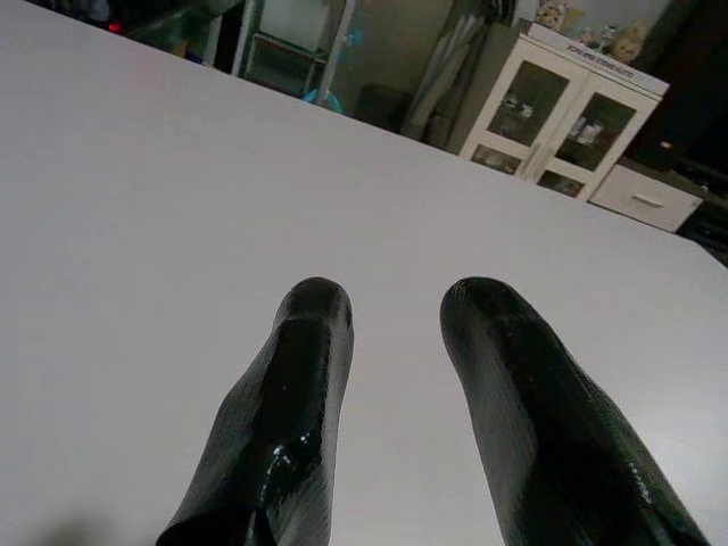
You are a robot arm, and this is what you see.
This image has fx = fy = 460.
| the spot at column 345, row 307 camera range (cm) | 10 |
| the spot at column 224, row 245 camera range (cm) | 29 |
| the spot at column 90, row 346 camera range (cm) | 20 |
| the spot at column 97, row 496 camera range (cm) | 15 |
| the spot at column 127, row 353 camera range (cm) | 20 |
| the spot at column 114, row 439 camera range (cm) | 17 |
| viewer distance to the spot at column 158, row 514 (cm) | 16 |
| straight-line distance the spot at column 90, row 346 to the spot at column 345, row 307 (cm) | 15 |
